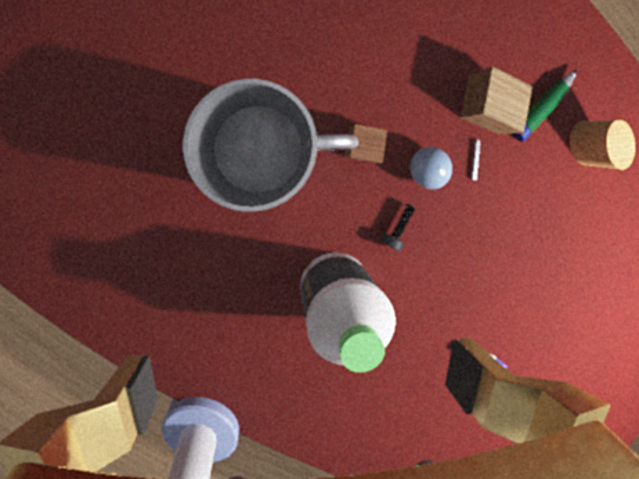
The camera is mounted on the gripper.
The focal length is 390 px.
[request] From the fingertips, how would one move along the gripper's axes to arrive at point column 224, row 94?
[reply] 4.0 cm to the left, 11.2 cm up and 16.1 cm forward, gripper frame.
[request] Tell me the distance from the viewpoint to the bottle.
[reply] That's 26.7 cm.
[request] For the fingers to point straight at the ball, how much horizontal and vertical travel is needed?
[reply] 13.2 cm to the right and 6.4 cm up.
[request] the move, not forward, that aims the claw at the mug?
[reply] The move is 2.3 cm to the left and 8.0 cm up.
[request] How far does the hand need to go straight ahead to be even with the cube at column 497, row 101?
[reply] 20.4 cm from the fingertips.
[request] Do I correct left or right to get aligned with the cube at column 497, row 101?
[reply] Hmm, right.
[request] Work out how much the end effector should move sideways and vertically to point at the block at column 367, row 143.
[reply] It needs 7.5 cm to the right and 8.3 cm up.
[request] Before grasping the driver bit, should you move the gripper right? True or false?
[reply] true
